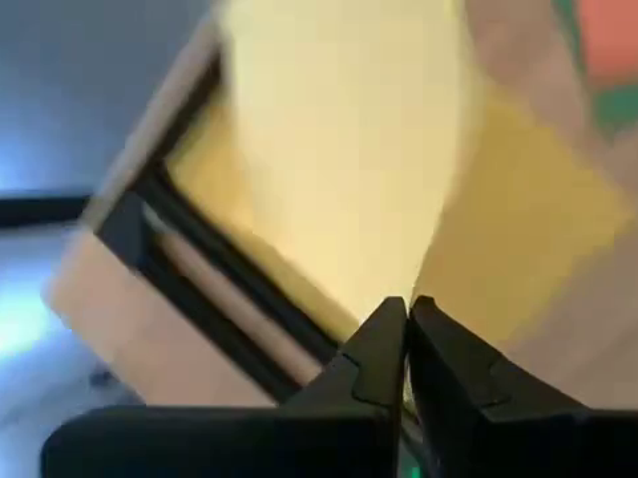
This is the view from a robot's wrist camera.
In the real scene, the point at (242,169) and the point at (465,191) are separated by 18.6 cm, point to point.
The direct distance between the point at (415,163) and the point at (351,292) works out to 11.8 cm.
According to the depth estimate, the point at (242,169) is 37.4 cm from the camera.
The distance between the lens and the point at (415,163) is 32.6 cm.
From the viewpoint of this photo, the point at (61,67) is 143.9 cm away.
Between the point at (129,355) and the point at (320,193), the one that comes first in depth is the point at (320,193).
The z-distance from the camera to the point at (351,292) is 36.0 cm.
